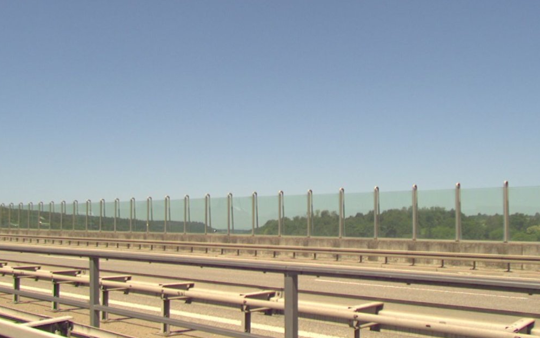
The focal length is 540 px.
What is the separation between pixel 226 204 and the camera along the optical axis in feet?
107

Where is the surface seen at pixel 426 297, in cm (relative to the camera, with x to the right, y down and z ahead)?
(373, 298, 1278)

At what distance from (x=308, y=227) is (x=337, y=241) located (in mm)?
1956

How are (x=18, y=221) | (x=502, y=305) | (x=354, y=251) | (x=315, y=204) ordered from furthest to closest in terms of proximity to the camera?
(x=18, y=221) > (x=315, y=204) > (x=354, y=251) > (x=502, y=305)

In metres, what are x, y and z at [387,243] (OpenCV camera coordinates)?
(5.58, 3.47, 25.64)

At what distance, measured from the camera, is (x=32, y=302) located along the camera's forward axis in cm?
955

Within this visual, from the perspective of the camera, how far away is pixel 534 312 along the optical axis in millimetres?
10389

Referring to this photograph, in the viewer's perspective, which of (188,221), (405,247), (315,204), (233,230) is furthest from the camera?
(188,221)

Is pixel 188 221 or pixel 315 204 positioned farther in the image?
pixel 188 221

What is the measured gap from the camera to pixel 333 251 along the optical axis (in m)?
26.0

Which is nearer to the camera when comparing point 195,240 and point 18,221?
point 195,240

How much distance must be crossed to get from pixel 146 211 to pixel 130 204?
2124 millimetres

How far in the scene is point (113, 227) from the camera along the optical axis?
131ft

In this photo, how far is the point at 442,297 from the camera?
1300cm

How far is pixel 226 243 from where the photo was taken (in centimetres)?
3227

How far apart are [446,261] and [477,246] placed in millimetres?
1590

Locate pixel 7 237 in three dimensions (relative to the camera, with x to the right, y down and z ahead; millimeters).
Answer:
(-25700, 6455, 51560)

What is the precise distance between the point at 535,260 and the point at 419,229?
545 centimetres

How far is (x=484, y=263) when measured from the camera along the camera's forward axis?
70.8 feet

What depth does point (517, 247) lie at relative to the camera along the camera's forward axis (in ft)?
72.1

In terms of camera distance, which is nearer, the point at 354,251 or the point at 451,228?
the point at 451,228

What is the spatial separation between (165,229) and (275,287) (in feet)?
75.4

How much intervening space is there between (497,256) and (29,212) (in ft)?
137
